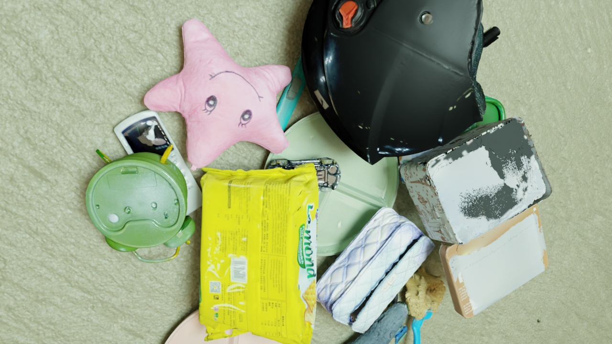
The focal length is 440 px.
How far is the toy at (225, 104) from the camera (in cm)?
56.5
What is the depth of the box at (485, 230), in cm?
64.5
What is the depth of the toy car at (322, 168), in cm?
61.8
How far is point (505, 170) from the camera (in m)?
0.753
